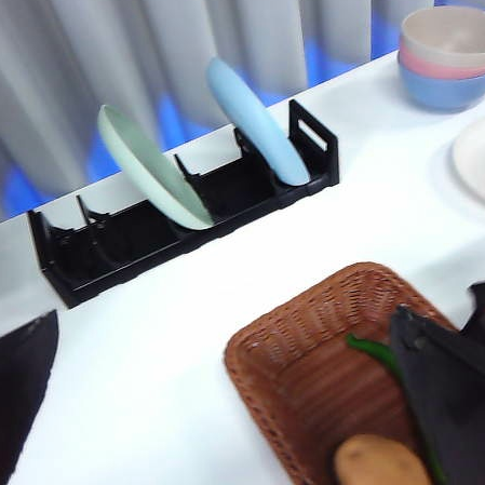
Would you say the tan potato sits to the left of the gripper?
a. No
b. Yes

a. No

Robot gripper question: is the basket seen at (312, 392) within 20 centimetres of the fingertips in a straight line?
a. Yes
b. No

b. No

